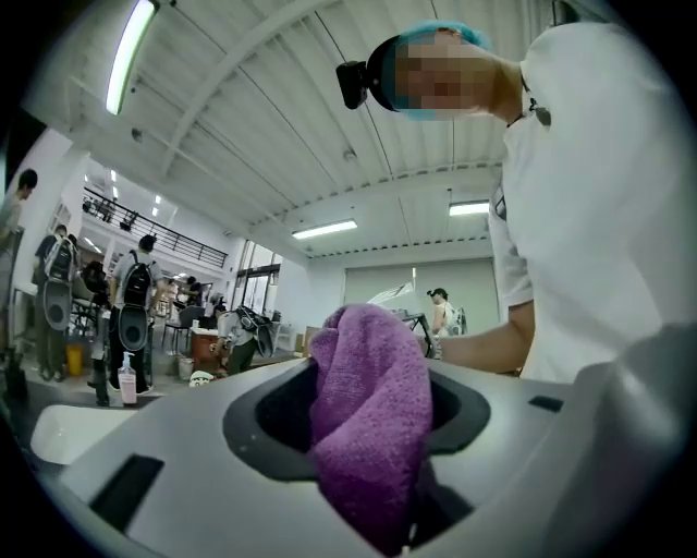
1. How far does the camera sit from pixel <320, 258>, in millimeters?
4425mm.
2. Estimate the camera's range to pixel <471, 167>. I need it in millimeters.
1594mm.
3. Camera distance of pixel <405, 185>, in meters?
2.036m.
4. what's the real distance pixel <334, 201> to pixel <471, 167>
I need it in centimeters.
196.4cm.
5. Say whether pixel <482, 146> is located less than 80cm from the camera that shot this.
No.
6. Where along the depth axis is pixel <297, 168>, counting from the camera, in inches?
68.8in.
